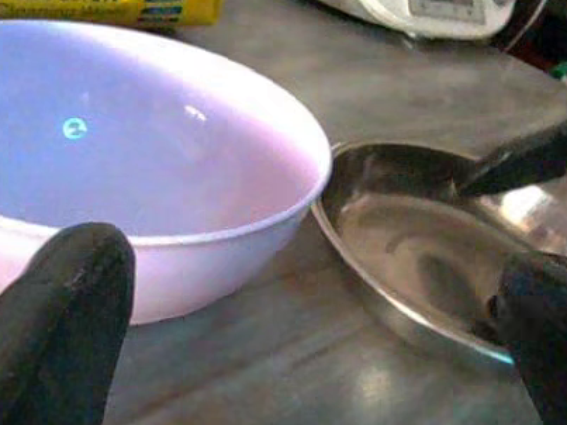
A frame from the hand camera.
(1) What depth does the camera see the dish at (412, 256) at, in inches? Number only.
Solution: 10.3
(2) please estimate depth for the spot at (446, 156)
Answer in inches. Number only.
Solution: 12.3
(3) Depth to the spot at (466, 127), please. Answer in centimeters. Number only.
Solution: 45.0
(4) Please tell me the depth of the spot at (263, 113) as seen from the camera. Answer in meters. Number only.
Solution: 0.238
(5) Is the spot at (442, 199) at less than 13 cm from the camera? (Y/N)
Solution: N
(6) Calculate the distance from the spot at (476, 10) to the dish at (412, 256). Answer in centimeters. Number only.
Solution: 48.0
